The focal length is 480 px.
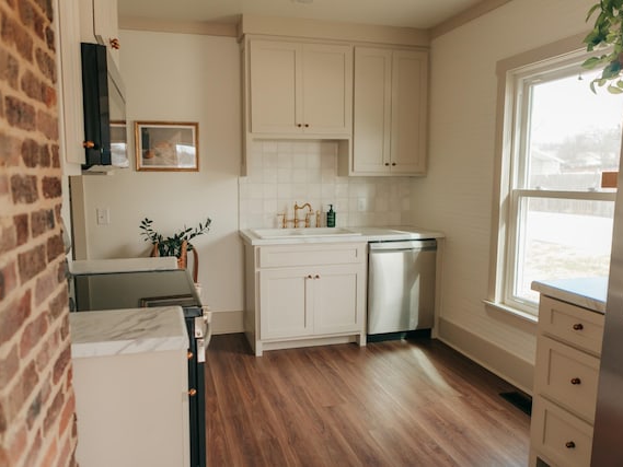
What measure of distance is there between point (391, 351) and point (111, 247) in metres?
2.31

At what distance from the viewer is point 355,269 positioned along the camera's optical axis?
363 cm

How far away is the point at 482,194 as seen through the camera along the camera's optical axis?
3.37m

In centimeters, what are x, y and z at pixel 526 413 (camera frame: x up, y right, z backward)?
(-101, 119, -269)

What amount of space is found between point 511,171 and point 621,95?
2.58 feet

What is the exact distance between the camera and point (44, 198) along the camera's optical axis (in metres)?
1.02

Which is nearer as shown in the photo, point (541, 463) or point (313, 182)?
point (541, 463)

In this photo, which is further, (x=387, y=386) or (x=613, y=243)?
(x=387, y=386)

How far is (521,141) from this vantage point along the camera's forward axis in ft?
10.1

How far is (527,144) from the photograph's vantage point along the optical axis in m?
3.07

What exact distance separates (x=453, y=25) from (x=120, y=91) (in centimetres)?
268

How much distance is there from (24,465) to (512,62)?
3180 millimetres

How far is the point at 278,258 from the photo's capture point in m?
3.46

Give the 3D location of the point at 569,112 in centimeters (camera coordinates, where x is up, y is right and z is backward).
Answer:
(69, 146, -274)

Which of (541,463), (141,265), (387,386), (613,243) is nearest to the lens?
(613,243)

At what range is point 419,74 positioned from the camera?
156 inches

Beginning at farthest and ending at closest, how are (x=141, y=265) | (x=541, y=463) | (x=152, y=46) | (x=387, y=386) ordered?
(x=152, y=46) > (x=387, y=386) > (x=141, y=265) > (x=541, y=463)

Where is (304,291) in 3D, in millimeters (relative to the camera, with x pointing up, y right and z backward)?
(-432, -50, -3535)

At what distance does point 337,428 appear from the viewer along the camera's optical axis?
2.53 m

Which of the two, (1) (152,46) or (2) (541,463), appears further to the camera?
(1) (152,46)

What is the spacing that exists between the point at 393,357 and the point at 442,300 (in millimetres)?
711

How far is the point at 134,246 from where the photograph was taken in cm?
370

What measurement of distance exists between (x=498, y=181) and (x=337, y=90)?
142 centimetres
